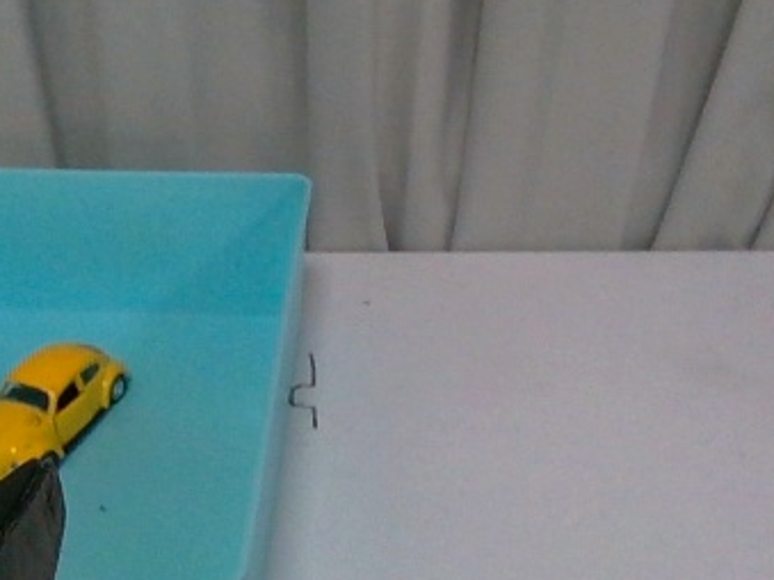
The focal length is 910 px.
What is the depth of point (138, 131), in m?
0.59
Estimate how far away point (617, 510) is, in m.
0.45
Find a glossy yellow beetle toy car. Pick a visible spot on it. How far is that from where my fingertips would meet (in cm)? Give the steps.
Where the fingertips would meet: at (412, 467), depth ≈ 10.2 cm
Glossy yellow beetle toy car: at (62, 387), depth ≈ 45.7 cm
Ahead = object depth - fingertip depth = 45.7 - 10.2 = 35.5 cm
Right of the fingertips ≈ -14.4 cm
Down from the fingertips ≈ 3.4 cm
Total distance = sqrt(ahead^2 + right^2 + down^2) = sqrt(35.5^2 + (-14.4)^2 + 3.4^2) = 38.5 cm
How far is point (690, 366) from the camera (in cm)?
56.8
